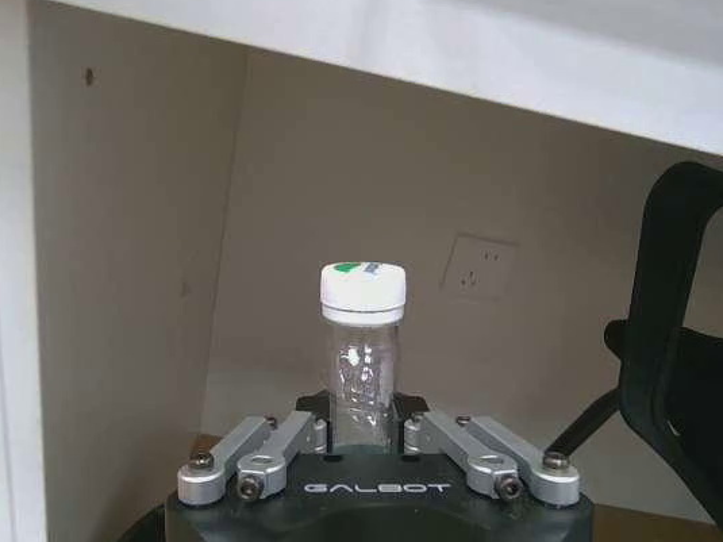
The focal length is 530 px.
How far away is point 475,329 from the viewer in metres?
0.776

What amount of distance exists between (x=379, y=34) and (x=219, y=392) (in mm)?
715

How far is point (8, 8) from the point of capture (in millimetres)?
180

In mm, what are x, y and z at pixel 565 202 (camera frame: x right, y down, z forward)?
(269, -91, 715)

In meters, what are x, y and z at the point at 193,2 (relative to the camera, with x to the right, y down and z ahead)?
(-0.049, -0.078, 0.152)

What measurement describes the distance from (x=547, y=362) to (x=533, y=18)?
2.376 ft

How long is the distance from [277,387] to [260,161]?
0.346 m

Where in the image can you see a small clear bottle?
(362, 350)

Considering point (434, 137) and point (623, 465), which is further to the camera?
point (623, 465)

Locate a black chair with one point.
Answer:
[697,350]

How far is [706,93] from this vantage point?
16.9cm

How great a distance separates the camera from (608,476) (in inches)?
35.95

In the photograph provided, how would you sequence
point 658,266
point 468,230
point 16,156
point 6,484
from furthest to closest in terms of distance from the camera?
point 468,230 → point 658,266 → point 6,484 → point 16,156

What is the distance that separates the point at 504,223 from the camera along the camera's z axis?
2.347 ft

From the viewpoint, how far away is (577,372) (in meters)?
0.823

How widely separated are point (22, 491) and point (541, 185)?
644 mm

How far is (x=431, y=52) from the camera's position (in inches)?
6.95

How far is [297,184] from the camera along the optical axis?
67.4cm

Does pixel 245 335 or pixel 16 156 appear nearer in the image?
pixel 16 156
